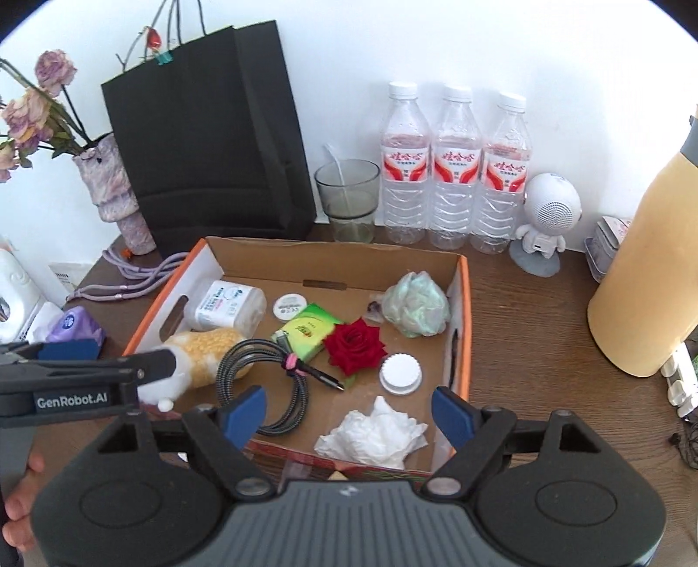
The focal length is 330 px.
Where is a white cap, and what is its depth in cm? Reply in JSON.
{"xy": [401, 373], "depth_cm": 30.4}
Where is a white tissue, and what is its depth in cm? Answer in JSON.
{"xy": [381, 438], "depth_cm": 25.6}
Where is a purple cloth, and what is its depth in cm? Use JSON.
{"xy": [76, 326], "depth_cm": 32.4}
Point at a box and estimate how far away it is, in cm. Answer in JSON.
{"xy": [338, 276], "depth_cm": 39.3}
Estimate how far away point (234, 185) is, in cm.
35.5
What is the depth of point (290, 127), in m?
0.36
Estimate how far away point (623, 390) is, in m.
0.27
